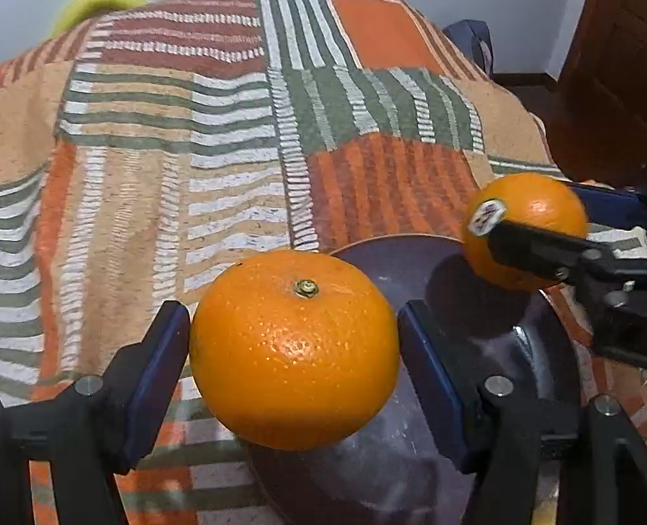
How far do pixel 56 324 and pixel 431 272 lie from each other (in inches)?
9.03

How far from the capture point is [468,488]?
177 mm

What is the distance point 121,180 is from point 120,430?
0.821 ft

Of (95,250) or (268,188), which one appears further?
(268,188)

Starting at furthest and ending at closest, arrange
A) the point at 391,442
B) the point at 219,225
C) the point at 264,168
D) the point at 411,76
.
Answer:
the point at 411,76 > the point at 264,168 > the point at 219,225 > the point at 391,442

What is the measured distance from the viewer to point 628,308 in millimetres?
87

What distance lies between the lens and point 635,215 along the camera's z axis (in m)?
0.147

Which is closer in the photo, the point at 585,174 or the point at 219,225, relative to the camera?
the point at 219,225

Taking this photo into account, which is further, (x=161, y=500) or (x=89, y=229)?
(x=89, y=229)

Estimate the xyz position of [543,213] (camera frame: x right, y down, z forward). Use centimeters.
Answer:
(9.2, -1.7, 14.5)

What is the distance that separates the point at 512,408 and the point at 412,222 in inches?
9.36

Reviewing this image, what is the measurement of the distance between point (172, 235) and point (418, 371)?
222 mm

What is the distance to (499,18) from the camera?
1378 millimetres

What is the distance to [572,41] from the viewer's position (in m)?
1.523

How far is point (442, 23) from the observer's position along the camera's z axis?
51.47 inches

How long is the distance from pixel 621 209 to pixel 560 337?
0.301 feet

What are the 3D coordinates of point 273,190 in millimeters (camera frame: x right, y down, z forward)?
(-37, -54, 291)

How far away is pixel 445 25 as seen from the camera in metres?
1.323

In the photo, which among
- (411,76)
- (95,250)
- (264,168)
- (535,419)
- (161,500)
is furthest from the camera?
(411,76)

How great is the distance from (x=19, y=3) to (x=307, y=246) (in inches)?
45.57

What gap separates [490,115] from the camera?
393 mm

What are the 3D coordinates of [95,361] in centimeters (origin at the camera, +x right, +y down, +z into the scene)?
(-12.8, 6.1, 19.4)

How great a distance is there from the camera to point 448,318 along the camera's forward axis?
0.227 meters
